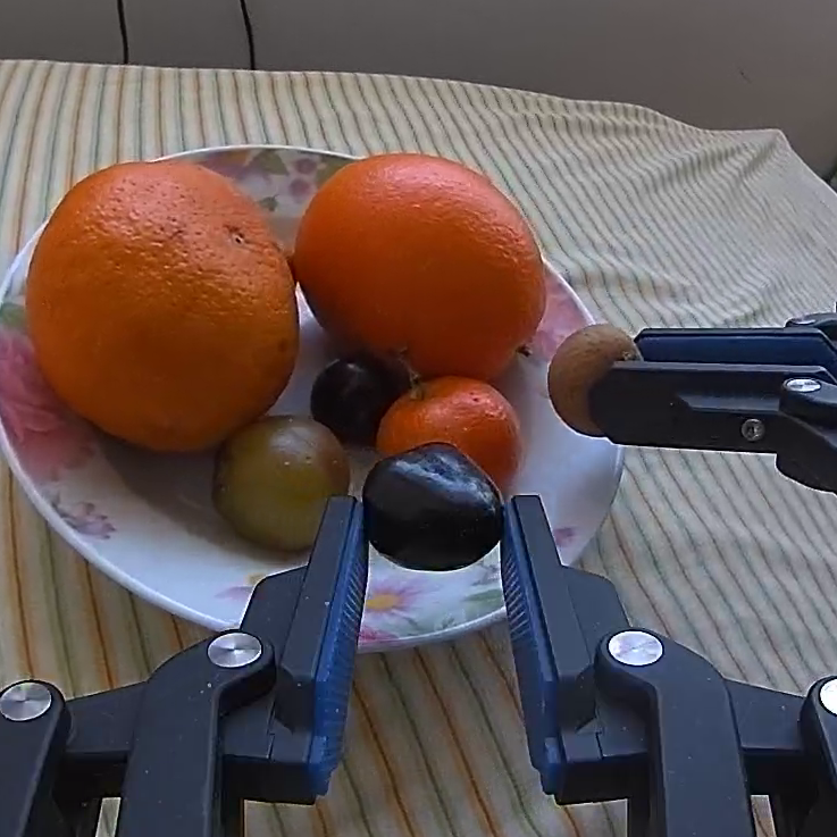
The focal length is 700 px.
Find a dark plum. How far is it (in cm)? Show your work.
Position in the image: (432, 521)
Edge pixels: (365, 508), (503, 508)
Span in the image = 503 - 365 = 138 px
Actual span ≈ 2.4 cm
Depth = focal length · actual span / span in the image = 700 · 2.4 / 138 = 12.2 cm
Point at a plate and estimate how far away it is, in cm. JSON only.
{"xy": [131, 512], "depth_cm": 14.3}
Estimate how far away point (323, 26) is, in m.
0.49
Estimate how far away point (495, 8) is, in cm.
51.9
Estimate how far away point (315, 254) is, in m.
0.19
